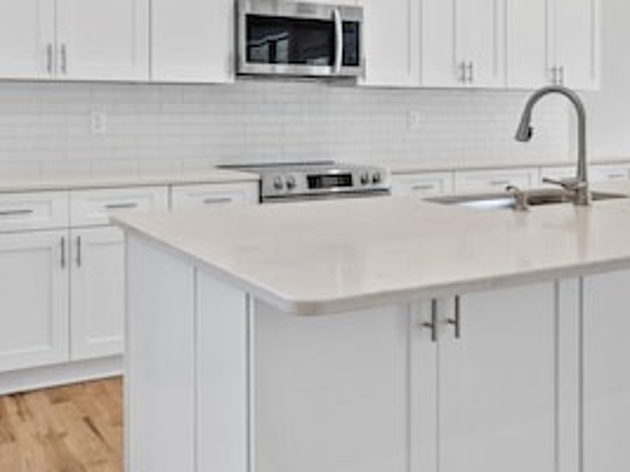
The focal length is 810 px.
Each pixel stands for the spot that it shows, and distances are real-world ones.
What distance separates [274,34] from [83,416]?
2003 mm

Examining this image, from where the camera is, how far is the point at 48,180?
3601mm

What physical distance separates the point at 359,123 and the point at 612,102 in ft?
7.52

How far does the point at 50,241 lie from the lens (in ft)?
11.5

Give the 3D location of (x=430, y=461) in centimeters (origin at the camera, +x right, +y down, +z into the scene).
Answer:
(25, 48, 187)

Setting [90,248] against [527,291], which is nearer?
[527,291]

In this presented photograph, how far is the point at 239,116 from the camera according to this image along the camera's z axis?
14.6 feet

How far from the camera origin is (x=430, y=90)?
5110 mm

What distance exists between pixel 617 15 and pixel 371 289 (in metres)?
5.32

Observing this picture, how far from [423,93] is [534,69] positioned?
73 centimetres

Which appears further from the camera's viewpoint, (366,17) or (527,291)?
(366,17)

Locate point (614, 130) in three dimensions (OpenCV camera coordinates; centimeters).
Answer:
(226, -80, 604)

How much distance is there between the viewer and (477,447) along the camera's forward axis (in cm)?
193

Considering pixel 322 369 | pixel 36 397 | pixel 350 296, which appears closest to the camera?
pixel 350 296

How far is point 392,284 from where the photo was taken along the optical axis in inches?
57.7

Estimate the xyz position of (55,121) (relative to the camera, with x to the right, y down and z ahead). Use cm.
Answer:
(-127, -57, 397)

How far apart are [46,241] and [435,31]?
2.51 meters

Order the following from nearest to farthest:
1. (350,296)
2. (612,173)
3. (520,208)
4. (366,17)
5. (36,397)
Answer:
1. (350,296)
2. (520,208)
3. (36,397)
4. (366,17)
5. (612,173)

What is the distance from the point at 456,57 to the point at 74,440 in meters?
3.00

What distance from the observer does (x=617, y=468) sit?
7.18 feet

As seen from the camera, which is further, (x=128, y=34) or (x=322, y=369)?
(x=128, y=34)

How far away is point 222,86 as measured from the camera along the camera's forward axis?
4.36m

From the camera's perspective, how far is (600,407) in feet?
6.95
